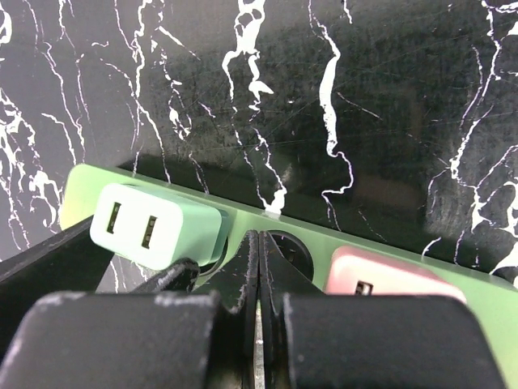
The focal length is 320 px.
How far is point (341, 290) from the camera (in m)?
0.110
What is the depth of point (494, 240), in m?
0.150
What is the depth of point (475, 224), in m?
0.151
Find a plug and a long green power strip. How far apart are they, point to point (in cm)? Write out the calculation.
Plug: at (155, 227), depth ≈ 11.1 cm
Long green power strip: at (491, 297), depth ≈ 13.0 cm
Offset across the image ≈ 13.6 cm
Depth offset = 13.0 − 11.1 = 1.9 cm
Total distance = √(offset across the image² + depth offset²) = √(13.6² + 1.9²) = 13.7 cm
